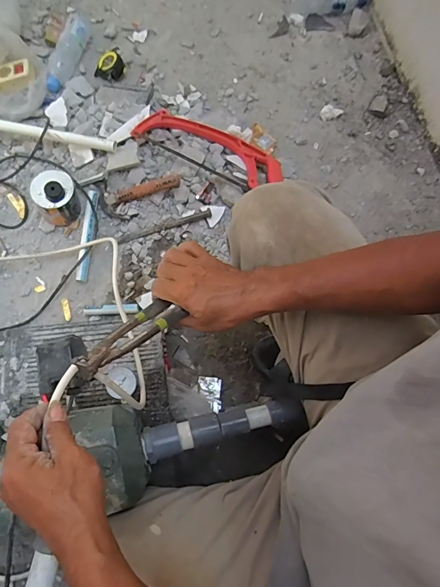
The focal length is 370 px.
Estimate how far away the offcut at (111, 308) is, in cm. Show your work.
Opposite edges: (83, 311), (139, 308)
True span ≈ 12.9 cm
Span in the image = √((139 − 83)² + (311 − 308)²) = 56 px
Depth = focal length × true span / span in the image = 370 × 12.9 / 56 = 85.2 cm
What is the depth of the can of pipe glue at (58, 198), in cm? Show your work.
Opposite edges: (56, 169), (56, 226)
True span ≈ 13.3 cm
Span in the image = 226 − 169 = 57 px
Depth = focal length × true span / span in the image = 370 × 13.3 / 57 = 86.3 cm
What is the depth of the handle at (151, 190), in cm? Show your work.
Opposite edges: (114, 200), (181, 178)
True span ≈ 16.8 cm
Span in the image = √((181 − 114)² + (200 − 178)²) = 71 px
Depth = focal length × true span / span in the image = 370 × 16.8 / 71 = 87.5 cm
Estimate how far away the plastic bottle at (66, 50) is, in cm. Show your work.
Opposite edges: (84, 17), (49, 95)
True span ≈ 23.8 cm
Span in the image = √((84 − 49)² + (95 − 17)²) = 85 px
Depth = focal length × true span / span in the image = 370 × 23.8 / 85 = 103.6 cm
